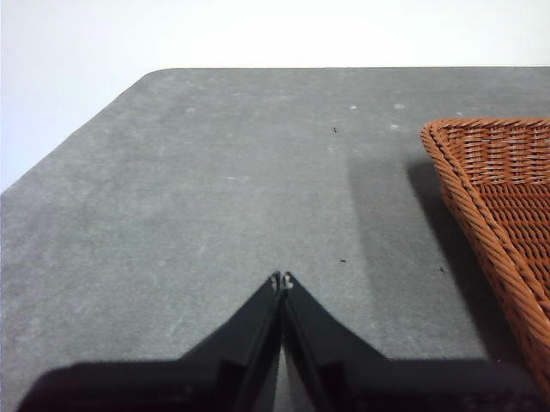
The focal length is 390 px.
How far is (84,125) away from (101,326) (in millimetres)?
362

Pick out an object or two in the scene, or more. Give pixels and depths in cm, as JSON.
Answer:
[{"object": "brown wicker basket", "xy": [503, 197], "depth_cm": 35.2}]

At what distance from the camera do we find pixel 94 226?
0.346 meters

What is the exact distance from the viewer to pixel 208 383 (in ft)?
0.173

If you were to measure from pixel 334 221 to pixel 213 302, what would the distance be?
0.131 metres

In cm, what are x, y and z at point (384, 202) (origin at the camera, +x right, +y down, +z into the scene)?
(9.7, -0.3, 36.7)

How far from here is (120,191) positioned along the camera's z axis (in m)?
0.391

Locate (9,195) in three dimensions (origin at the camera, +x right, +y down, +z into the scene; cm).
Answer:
(-27.2, -1.1, 39.1)

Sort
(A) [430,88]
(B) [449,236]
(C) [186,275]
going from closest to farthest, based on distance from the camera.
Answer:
(C) [186,275]
(B) [449,236]
(A) [430,88]

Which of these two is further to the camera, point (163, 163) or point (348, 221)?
point (163, 163)

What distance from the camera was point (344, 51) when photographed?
70.9 cm

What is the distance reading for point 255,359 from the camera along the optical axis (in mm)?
81

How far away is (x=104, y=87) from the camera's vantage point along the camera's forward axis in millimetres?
753

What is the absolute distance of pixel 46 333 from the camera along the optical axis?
0.833ft

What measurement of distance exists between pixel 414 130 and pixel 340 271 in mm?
279

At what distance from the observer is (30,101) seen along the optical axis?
77.4 centimetres

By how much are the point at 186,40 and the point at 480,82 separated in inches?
20.06

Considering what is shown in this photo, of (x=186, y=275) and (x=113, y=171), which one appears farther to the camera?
(x=113, y=171)
